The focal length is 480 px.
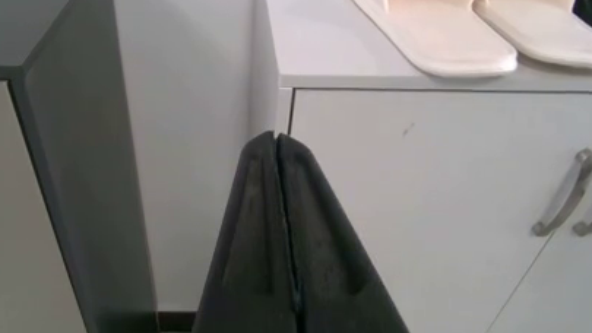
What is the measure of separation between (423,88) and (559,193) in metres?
0.190

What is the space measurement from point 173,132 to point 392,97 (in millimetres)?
412

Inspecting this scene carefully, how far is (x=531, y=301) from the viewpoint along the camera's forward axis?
58.3cm

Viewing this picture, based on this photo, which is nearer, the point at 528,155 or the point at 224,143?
the point at 528,155

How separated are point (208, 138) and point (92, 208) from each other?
25.4 centimetres

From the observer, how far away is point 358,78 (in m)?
0.351

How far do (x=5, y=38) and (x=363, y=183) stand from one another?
0.309 meters

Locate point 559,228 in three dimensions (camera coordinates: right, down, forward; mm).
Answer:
(254, 61, 496)

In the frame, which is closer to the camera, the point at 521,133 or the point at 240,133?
the point at 521,133

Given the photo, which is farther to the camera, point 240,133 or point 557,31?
point 240,133

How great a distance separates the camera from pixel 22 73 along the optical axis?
1.037 ft

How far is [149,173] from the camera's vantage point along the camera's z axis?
736mm

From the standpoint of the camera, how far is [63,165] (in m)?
0.391

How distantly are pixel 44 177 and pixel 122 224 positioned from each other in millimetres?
263

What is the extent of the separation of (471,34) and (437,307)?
12.51 inches

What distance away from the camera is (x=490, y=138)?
1.333ft

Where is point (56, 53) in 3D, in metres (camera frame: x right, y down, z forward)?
(-0.203, -0.096, 0.383)

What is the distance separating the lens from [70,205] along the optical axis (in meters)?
0.415

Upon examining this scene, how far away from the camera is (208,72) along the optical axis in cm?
63.7

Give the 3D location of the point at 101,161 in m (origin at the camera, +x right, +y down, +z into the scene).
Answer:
(-0.217, -0.006, 0.509)

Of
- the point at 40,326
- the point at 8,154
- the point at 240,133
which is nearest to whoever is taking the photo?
the point at 8,154

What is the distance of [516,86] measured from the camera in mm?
375

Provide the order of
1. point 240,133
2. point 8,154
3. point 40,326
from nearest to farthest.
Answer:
point 8,154, point 40,326, point 240,133
